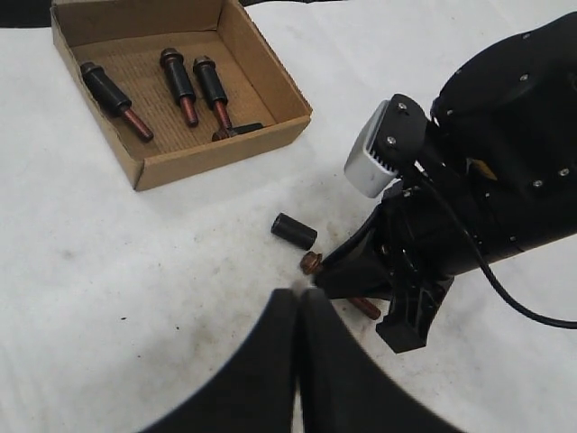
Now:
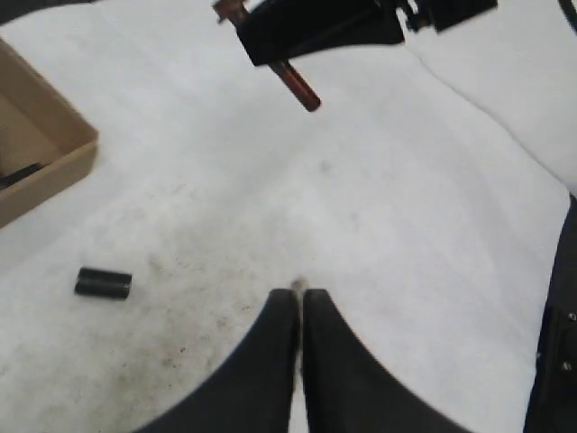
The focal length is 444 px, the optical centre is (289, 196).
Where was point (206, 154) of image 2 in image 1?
hidden
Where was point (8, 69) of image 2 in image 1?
[250, 46]
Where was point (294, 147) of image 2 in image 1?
hidden
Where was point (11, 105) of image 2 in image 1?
[244, 75]
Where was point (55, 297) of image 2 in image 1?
[256, 230]
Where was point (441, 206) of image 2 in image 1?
out of view
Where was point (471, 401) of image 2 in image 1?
out of view
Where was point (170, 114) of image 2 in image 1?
[358, 111]
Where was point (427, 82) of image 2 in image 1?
out of view
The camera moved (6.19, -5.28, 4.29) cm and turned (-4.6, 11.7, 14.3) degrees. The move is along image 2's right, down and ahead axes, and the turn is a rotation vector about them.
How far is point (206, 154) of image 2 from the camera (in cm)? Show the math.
In image 1: hidden, so can't triangulate
Depth by eye ~ 41.6 cm
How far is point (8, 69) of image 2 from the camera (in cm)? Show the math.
In image 1: (250, 46)
Lens distortion: small
Corrected for the turn = (250, 46) rotated by (4.6, -11.7, -14.3) degrees = (109, 24)
Parallax in x = 109 - 8 = 101 px
Pixels from centre = 109 - 289 = -180 px
Depth = (focal length * move right - pixels from centre * move ahead) / parallax = (444 * 6.19 - (-180) * 4.29) / 101 = (2748.36 - (-772.2)) / 101 = 3520.56 / 101 = 34.9 cm
